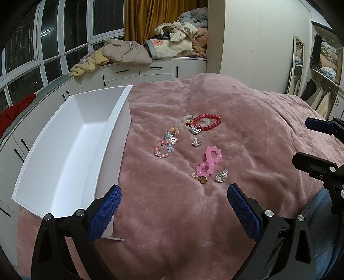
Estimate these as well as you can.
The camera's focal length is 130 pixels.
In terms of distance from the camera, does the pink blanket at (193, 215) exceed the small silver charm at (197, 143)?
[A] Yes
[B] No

[B] No

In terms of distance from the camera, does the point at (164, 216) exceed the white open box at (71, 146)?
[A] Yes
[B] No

[B] No

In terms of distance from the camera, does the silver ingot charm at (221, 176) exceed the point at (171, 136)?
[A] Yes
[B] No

[B] No

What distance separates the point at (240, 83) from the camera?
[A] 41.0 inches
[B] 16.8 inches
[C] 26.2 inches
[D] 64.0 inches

[B] 16.8 inches

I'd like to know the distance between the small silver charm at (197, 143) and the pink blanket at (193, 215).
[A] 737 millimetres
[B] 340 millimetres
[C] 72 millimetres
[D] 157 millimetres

[D] 157 millimetres

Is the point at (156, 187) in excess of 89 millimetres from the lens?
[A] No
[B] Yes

[B] Yes

